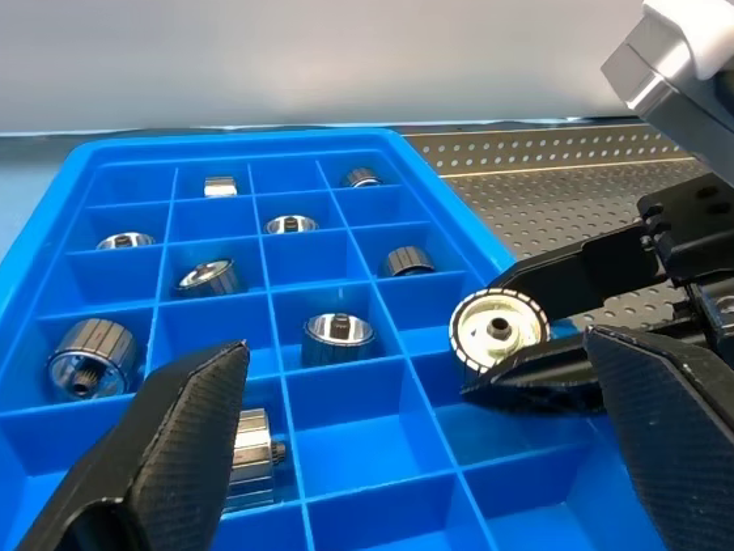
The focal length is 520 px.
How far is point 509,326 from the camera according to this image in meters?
0.18

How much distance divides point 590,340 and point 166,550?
0.275 ft

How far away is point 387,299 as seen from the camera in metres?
0.27

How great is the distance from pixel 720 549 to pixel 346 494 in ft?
0.38

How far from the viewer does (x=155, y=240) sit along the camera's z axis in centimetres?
32.0

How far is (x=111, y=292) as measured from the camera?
279 mm

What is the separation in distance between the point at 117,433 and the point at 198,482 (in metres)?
0.01

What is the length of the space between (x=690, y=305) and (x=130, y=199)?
0.33m

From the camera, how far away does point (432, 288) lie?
0.885 ft

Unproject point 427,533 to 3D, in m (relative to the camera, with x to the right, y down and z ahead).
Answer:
(0.022, 0.094, 0.185)

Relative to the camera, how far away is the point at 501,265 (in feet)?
0.80

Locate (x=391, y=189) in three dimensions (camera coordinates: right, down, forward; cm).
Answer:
(1.7, -6.0, 35.8)

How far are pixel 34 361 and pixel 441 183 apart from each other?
23.6 centimetres

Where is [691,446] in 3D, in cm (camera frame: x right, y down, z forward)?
(4.5, 2.4, 7.0)

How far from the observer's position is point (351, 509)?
166 mm

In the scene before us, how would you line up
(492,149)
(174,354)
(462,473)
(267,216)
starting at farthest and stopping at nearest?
(492,149) > (267,216) > (174,354) > (462,473)

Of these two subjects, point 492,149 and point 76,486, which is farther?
point 492,149

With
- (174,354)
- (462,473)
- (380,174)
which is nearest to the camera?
(462,473)

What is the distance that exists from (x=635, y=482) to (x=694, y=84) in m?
0.08

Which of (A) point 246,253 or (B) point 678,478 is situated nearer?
(B) point 678,478

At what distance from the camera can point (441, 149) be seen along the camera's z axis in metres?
0.49

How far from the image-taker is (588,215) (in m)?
0.44

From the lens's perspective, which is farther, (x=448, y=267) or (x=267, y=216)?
(x=267, y=216)
